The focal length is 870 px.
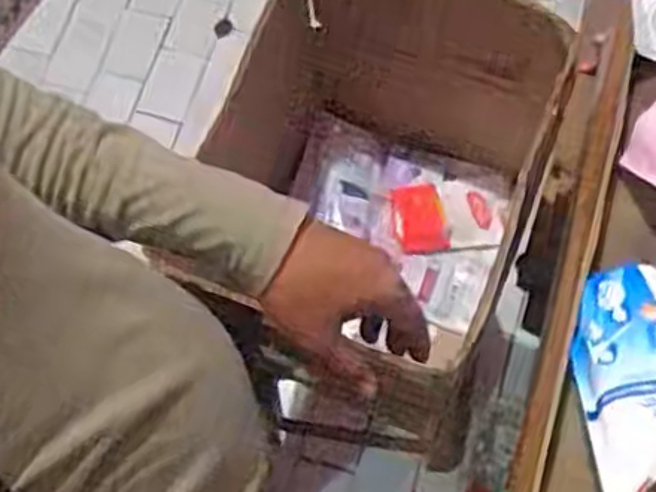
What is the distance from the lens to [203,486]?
0.431 m

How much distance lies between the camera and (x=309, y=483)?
1.396m

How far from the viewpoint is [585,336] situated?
0.615 metres

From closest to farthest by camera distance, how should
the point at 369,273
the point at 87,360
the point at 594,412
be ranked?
the point at 87,360
the point at 369,273
the point at 594,412

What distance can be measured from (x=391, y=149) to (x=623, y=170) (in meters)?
0.420

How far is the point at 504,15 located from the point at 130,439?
0.582 meters

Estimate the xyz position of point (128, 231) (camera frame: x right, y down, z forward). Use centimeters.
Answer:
(-11.2, -0.8, 50.0)

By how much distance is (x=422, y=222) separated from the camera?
40.31 inches

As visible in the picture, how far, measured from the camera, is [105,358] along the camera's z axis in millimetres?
378

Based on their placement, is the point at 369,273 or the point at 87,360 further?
the point at 369,273

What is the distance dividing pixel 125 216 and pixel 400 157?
62.0cm

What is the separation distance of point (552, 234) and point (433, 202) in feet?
0.506

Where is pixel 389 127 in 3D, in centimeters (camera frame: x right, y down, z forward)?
(7.6, -14.5, 106.3)

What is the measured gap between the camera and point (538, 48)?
0.820 meters

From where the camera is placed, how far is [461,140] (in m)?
1.033

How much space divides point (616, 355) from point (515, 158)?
45.3 cm

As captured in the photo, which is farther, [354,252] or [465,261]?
[465,261]

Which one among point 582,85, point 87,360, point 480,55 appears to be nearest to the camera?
point 87,360

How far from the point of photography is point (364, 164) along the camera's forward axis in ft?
3.481

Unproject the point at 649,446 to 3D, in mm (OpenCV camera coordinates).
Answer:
(213, 133, 562)

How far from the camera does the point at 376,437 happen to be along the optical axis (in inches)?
50.18

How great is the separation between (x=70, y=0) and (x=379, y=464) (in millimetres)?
1101

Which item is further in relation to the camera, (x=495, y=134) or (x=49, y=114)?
(x=495, y=134)
